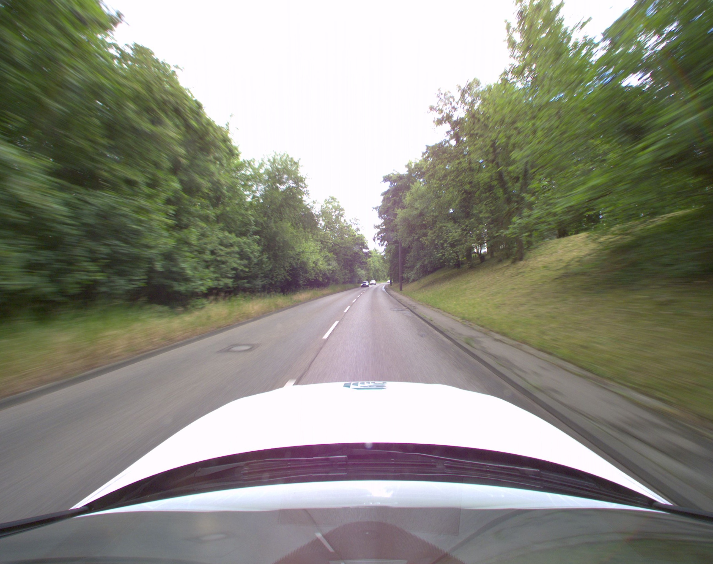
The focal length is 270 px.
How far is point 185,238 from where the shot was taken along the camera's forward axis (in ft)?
29.3

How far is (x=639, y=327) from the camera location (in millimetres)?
4646

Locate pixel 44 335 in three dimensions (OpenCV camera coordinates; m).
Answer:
(-5.29, 0.90, 4.44)

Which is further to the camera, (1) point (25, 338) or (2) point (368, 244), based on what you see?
(2) point (368, 244)

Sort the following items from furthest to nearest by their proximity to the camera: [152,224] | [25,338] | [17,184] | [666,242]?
[666,242] > [152,224] > [25,338] > [17,184]

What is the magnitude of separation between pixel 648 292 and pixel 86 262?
11.9 m

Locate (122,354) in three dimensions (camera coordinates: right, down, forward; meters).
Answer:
(-4.64, 1.41, 5.17)

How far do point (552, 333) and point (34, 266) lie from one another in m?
10.00

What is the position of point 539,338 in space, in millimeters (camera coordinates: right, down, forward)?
(3688, 1175, 5521)

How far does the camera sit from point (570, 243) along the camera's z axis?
48.8 ft

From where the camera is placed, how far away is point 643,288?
20.0 ft

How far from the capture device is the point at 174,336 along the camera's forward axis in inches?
258

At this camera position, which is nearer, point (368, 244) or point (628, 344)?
point (628, 344)

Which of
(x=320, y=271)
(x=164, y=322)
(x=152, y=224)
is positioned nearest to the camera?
(x=164, y=322)

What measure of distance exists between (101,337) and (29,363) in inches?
45.7

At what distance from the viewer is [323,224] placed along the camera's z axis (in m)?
19.5

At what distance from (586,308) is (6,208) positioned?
11.3 m

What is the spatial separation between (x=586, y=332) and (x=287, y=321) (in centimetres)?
889

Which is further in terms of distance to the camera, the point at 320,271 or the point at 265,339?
the point at 320,271

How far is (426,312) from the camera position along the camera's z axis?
11585 mm

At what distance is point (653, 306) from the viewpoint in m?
5.14

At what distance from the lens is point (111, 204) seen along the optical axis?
571 cm

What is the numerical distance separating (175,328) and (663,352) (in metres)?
9.40
